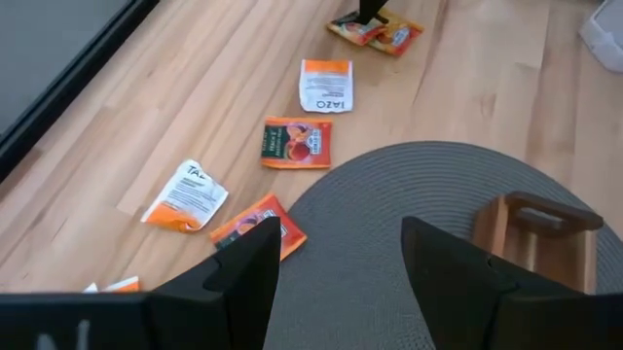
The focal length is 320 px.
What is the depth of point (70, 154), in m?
0.352
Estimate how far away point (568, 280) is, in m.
0.256
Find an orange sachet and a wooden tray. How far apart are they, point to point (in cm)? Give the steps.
Orange sachet: at (297, 136), depth ≈ 35.3 cm
Wooden tray: at (532, 229), depth ≈ 29.3 cm
Gap across the image ≈ 24.3 cm
Depth gap = 35.3 − 29.3 = 6.0 cm
Straight-line distance = √(gap across the image² + depth gap²) = √(24.3² + 6.0²) = 25.0 cm
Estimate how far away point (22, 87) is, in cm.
37.9
